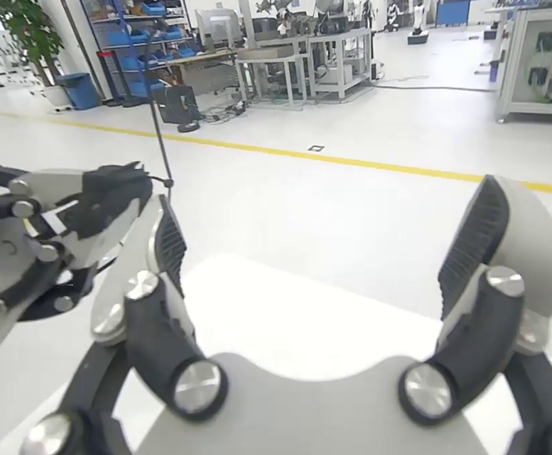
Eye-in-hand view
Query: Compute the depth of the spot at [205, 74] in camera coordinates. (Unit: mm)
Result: Roughly 3775 mm.
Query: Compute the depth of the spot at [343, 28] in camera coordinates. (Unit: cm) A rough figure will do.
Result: Roughly 326 cm.
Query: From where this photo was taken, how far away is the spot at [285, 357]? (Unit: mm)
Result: Roughly 424 mm.
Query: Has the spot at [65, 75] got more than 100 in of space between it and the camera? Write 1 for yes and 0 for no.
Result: 1
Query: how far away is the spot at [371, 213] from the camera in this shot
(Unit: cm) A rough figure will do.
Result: Roughly 168 cm.
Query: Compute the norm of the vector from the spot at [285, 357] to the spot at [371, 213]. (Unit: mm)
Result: Roughly 1389 mm.
